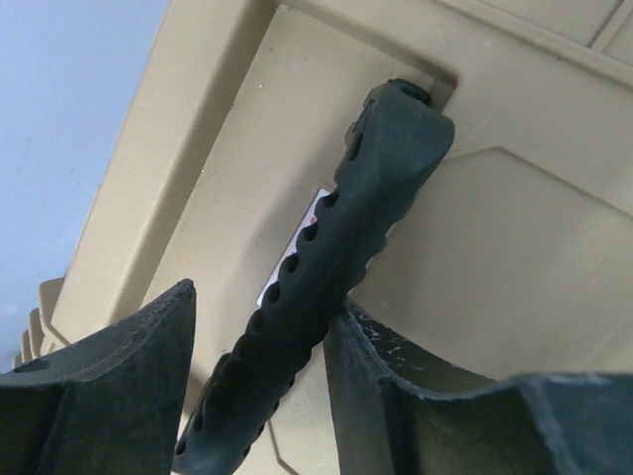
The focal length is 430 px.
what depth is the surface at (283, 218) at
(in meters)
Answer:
0.161 m
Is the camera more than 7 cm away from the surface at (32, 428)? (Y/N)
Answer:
N
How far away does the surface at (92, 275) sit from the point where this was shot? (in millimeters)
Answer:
190 mm
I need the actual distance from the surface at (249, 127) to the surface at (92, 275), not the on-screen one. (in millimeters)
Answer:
103 mm
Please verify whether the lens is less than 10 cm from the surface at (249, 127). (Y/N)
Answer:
N
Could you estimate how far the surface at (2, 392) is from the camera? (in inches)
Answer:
1.6 in
